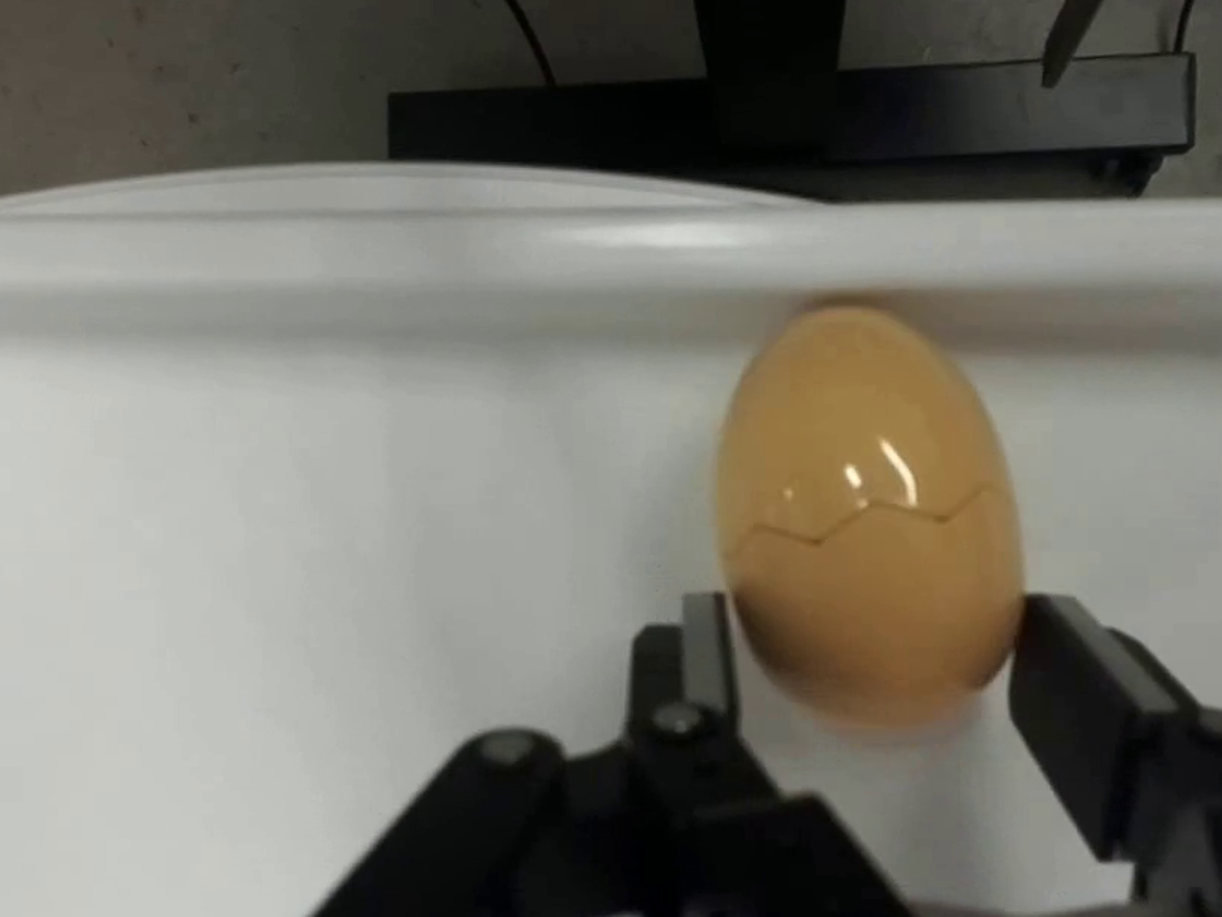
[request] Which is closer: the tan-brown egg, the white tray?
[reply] the tan-brown egg
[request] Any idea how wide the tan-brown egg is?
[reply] 4.5 centimeters
